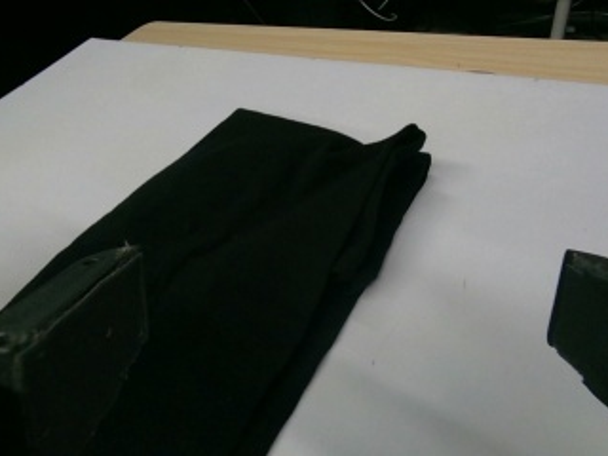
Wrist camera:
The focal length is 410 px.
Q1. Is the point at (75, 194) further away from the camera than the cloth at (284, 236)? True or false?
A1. true

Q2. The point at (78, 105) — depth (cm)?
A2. 46.9cm or so.

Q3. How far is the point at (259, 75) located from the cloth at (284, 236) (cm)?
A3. That's roughly 22.1cm.

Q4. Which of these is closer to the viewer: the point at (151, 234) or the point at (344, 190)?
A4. The point at (344, 190) is nearer the lens.

